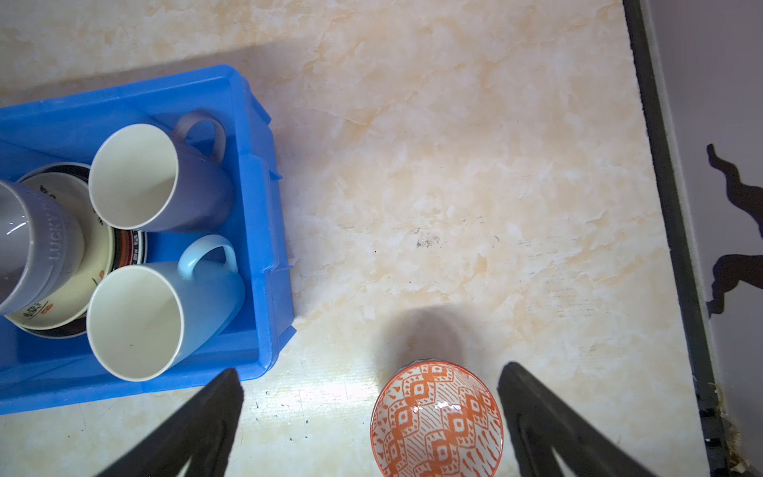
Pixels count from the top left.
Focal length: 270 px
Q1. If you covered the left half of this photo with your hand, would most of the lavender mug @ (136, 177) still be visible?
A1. No.

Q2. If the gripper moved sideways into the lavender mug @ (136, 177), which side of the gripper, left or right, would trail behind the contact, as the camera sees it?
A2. Right.

